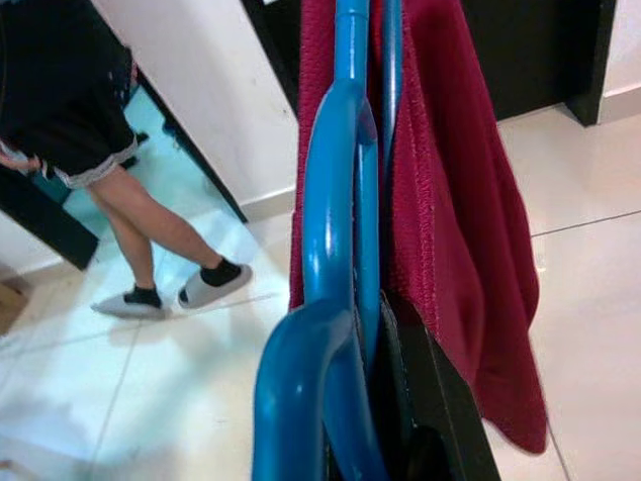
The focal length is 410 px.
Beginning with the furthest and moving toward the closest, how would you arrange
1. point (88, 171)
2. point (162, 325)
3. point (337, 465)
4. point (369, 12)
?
point (162, 325)
point (88, 171)
point (369, 12)
point (337, 465)

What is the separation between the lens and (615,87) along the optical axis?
43.18 inches

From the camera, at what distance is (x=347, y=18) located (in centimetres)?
8.9

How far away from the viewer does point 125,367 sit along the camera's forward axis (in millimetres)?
1207

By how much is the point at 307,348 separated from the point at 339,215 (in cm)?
2.1

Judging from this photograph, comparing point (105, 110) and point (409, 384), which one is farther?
point (105, 110)

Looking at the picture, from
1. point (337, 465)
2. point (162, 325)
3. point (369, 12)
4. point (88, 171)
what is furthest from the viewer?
point (162, 325)

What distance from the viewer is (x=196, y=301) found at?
123.5 cm

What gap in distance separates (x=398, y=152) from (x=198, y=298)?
47.68 inches

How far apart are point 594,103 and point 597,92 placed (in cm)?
2.9

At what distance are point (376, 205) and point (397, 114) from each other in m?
0.03

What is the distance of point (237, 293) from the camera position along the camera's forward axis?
122.0 cm

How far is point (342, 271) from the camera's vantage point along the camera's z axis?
2.55 inches

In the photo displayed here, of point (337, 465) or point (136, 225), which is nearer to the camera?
point (337, 465)

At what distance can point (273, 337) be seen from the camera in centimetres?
6.4

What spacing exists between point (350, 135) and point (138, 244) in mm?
1249

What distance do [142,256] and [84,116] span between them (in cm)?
47.3

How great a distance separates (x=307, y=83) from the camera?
9.8 centimetres

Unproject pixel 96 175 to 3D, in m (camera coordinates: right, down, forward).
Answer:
(-0.503, -0.147, 0.914)

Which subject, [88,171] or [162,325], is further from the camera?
[162,325]

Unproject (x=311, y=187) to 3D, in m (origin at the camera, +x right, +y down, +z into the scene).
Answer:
(-0.001, -0.009, 0.068)

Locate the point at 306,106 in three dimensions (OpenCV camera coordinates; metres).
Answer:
(-0.003, -0.032, 0.098)

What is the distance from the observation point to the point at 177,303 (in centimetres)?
129.6
